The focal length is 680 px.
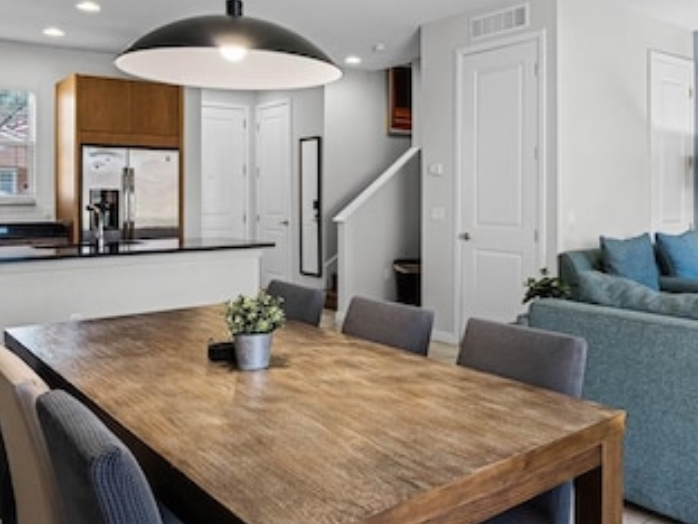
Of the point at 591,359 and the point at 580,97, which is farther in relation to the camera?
the point at 580,97

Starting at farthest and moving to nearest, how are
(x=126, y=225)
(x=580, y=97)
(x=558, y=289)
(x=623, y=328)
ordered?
(x=126, y=225) → (x=580, y=97) → (x=558, y=289) → (x=623, y=328)

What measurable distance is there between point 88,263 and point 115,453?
12.3 ft

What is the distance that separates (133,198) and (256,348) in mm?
4836

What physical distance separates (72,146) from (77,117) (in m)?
0.28

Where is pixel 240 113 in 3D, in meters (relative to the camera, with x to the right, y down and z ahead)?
(-1.33, -1.91, 8.81)

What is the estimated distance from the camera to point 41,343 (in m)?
2.64

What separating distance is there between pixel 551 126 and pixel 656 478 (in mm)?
2765

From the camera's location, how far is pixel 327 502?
1.22 meters

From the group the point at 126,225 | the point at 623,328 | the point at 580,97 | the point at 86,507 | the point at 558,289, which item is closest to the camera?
the point at 86,507

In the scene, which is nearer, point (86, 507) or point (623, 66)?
point (86, 507)

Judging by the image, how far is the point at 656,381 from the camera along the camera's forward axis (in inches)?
95.0

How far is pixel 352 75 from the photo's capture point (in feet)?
25.1

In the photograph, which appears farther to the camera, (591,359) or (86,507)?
(591,359)

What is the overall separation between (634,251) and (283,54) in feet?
10.6

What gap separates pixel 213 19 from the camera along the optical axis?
206 centimetres

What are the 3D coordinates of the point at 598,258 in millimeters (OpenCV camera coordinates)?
(1718, -20, 4482)

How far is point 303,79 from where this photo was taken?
8.29 feet

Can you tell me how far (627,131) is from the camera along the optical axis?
5.09 metres

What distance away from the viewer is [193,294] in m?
5.13

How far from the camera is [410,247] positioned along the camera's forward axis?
7.38m

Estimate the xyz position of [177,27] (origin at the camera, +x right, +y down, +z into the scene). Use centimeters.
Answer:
(-49, -70, 206)

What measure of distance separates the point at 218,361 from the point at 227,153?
684cm
